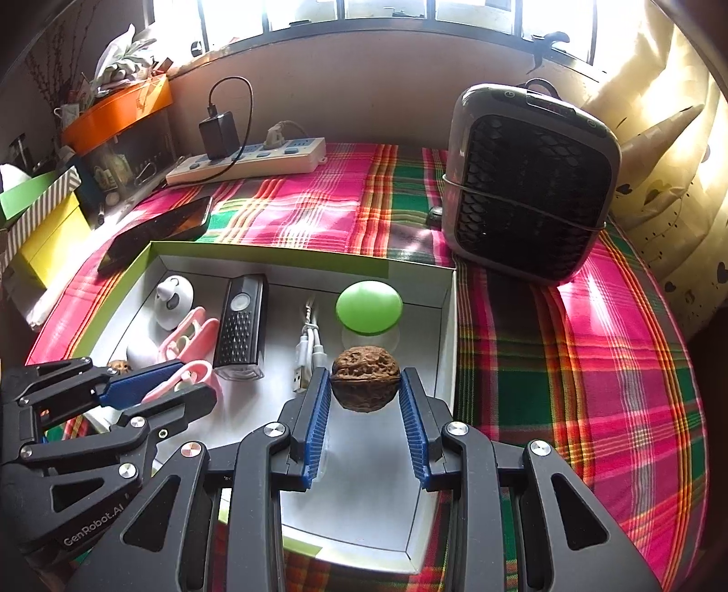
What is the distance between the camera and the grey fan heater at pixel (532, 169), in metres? about 0.123 metres
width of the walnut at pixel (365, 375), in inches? about 1.1 inches
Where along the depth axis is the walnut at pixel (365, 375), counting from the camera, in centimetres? about 10.7 centimetres
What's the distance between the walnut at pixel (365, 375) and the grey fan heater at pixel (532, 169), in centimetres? about 14.1 centimetres
